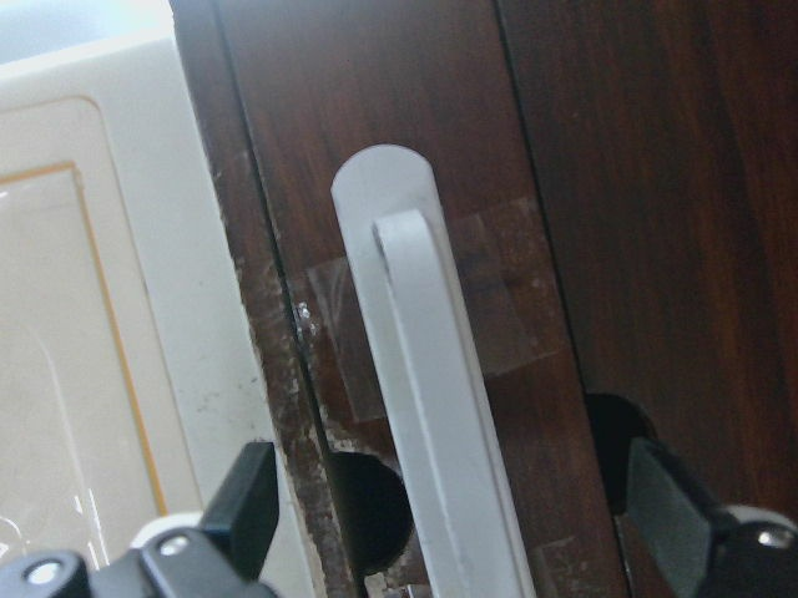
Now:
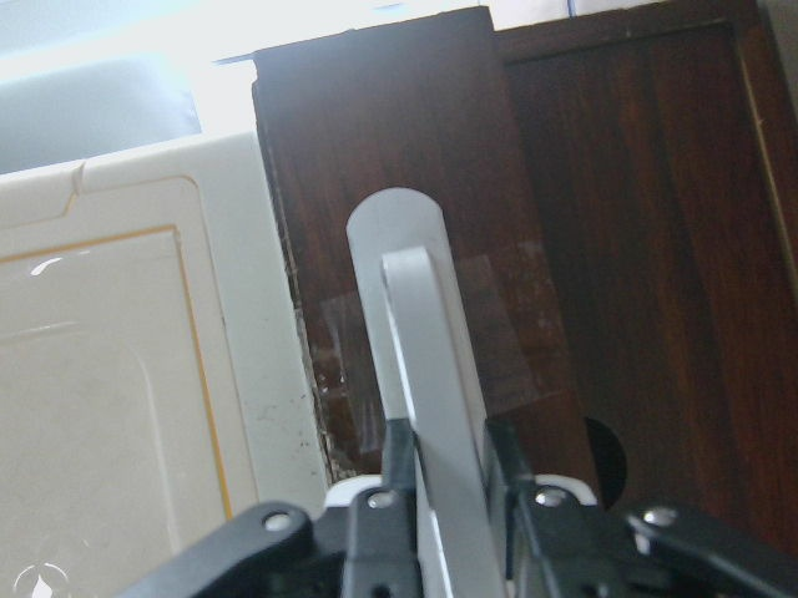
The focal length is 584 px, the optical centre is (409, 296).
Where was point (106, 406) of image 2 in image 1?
[1, 401]
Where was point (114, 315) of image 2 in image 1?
[2, 284]
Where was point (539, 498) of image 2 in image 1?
on the gripper
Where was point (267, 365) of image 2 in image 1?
[205, 342]
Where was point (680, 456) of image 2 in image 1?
[726, 437]
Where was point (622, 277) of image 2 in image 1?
[657, 215]
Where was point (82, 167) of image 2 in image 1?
out of view
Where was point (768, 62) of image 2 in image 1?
out of view
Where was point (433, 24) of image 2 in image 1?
out of view
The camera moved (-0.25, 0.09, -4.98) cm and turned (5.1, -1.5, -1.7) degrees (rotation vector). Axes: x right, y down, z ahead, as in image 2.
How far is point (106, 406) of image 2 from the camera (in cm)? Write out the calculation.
Match in image 1: (1, 401)
Lens distortion: small
Corrected for the turn = (1, 401) rotated by (-5.1, 1.5, 1.7) degrees = (12, 441)
Shift in x = 12 - 106 = -94 px
Pixels from centre = 12 - 409 = -397 px
Depth = (focal length · move right - pixels from centre · move ahead) / shift = (584 · (-0.25) - (-397) · (-4.98)) / (-94) = (-146 - 1977.06) / (-94) = -2123.06 / (-94) = 22.6 cm
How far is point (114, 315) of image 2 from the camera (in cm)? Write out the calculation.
Match in image 1: (2, 284)
Lens distortion: small
Corrected for the turn = (2, 284) rotated by (-5.1, 1.5, 1.7) degrees = (24, 324)
Shift in x = 24 - 114 = -90 px
Pixels from centre = 24 - 409 = -385 px
Depth = (focal length · move right - pixels from centre · move ahead) / shift = (584 · (-0.25) - (-385) · (-4.98)) / (-90) = (-146 - 1917.3) / (-90) = -2063.3 / (-90) = 22.9 cm
